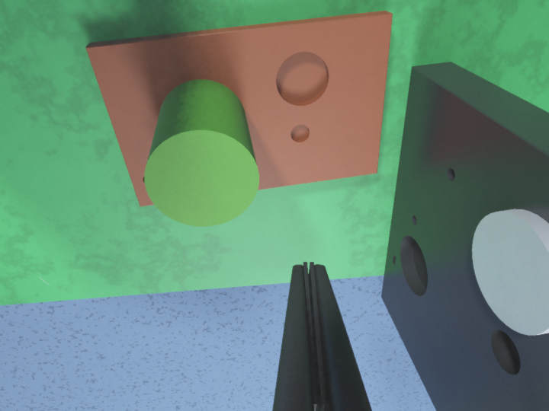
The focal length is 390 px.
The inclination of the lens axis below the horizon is 54 deg.
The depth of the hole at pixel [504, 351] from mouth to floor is 0.010 m.
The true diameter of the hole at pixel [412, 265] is 0.043 m.
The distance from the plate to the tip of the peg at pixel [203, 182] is 0.067 m.
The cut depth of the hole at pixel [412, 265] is 0.011 m.
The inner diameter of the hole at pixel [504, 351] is 0.020 m.
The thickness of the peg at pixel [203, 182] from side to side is 0.050 m.
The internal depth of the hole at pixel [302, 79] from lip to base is 0.005 m.
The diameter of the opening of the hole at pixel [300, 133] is 0.012 m.
